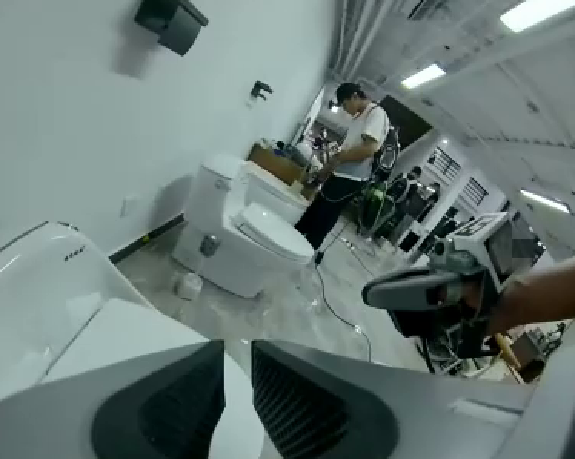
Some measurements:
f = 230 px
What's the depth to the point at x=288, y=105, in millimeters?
Around 2721 mm.
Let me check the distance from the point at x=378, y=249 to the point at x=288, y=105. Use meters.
I get 3.006 m.
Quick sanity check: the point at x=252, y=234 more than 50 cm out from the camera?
Yes
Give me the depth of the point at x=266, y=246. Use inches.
44.9 in, roughly.
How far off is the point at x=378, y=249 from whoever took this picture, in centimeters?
434.2 cm, roughly.
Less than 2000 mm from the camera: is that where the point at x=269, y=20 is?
Yes
